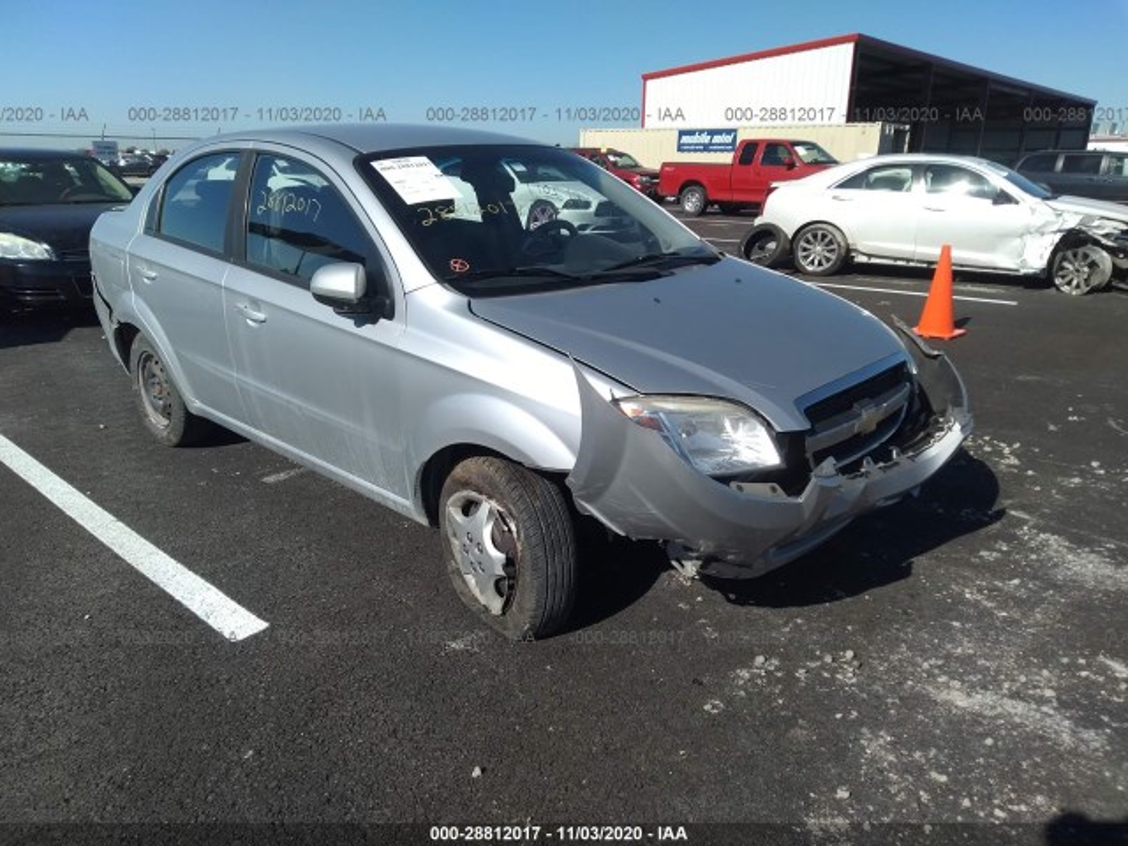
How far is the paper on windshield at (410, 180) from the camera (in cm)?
327.7
